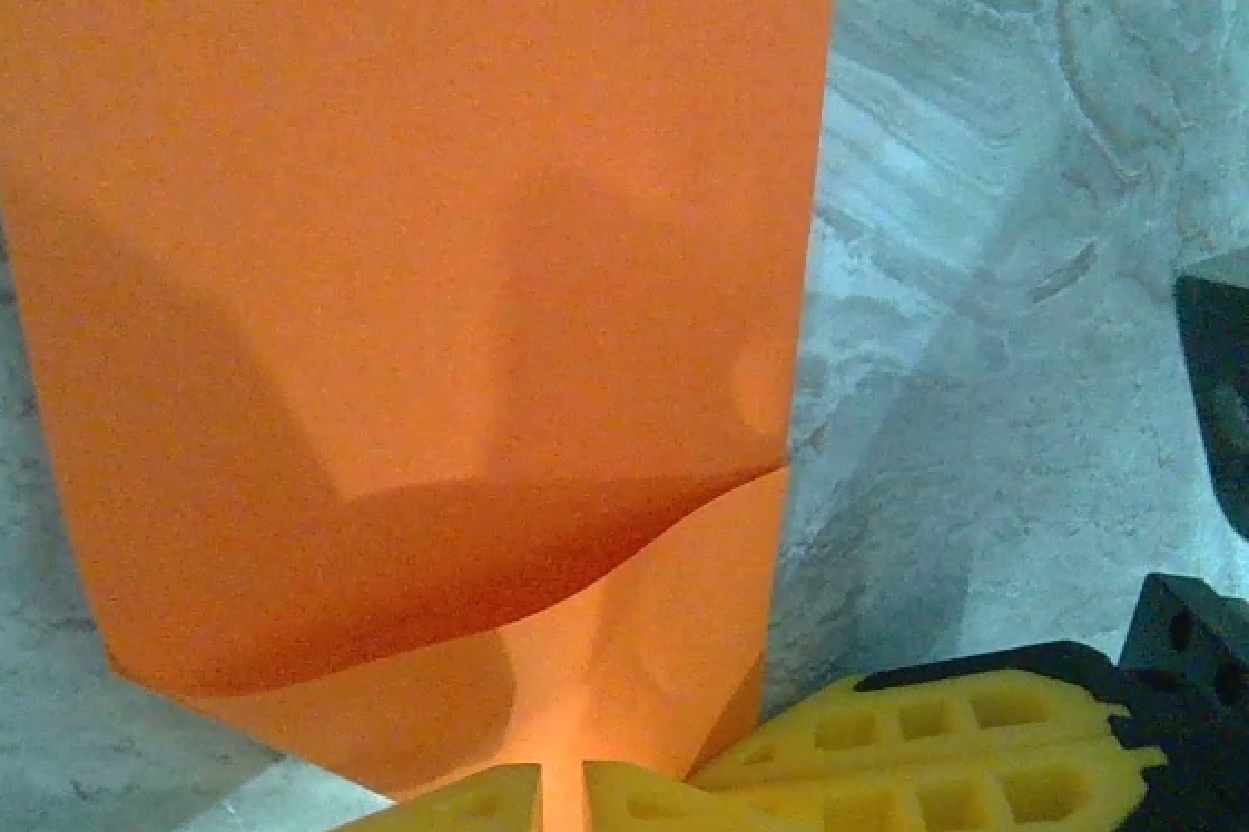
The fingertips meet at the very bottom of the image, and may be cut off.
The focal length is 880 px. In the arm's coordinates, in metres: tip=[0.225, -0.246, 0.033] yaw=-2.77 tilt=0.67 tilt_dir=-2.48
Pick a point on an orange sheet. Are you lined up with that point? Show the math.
Orange sheet: pixel (406, 250)
Spot straight below the gripper: (485, 751)
Gap right in the image ≈ -0.005 m
Gap up in the image ≈ 0.058 m
Image right, in the arm's axes = (cos(yaw), sin(yaw)) = (cos(-2.77), sin(-2.77)) = (-0.932, -0.363)
Image up, in the arm's axes = (-sin(yaw), cos(yaw)) = (0.363, -0.932)
Move = gap right × image right + gap up × image up = -0.005 × (-0.932, -0.363) + 0.058 × (0.363, -0.932) = (0.026, -0.052) m
Goal = tip + move = (0.225, -0.246) + (0.026, -0.052) = (0.251, -0.298) m
Length of the move = √(0.026² + (-0.052)²) = 0.058 m
Lined up (within 0.02 m)? 0.058 ≥ 0.02, so no
